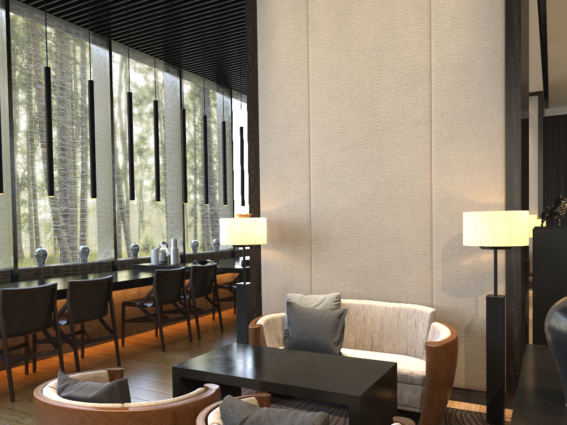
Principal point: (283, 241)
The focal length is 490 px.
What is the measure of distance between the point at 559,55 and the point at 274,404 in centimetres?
911

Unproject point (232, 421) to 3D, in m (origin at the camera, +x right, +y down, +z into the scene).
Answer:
(-0.16, 0.57, 1.55)

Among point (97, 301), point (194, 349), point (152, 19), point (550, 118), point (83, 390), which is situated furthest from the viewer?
point (550, 118)

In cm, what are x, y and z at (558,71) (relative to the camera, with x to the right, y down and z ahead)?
(574, -355, 1021)

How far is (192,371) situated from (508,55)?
282 cm

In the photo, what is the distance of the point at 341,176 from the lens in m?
3.82

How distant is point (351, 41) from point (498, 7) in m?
1.03

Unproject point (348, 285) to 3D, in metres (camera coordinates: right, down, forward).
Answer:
(0.51, 0.35, 3.83)

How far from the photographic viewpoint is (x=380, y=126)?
3.66 meters

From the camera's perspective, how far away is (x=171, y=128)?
817cm

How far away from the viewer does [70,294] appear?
4.09 metres

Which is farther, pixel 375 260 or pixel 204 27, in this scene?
pixel 204 27

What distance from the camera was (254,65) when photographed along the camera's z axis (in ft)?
13.7

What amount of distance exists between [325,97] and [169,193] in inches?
189

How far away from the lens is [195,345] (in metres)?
5.22

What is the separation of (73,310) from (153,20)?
3.84m

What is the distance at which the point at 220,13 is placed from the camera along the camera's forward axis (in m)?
6.14

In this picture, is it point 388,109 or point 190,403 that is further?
point 388,109

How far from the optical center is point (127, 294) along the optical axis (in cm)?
565

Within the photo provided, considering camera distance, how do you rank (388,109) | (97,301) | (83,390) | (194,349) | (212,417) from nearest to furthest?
(212,417)
(83,390)
(388,109)
(97,301)
(194,349)

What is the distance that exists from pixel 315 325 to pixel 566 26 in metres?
7.45

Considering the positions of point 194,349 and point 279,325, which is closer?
point 279,325

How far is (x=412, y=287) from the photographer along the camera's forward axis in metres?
3.59
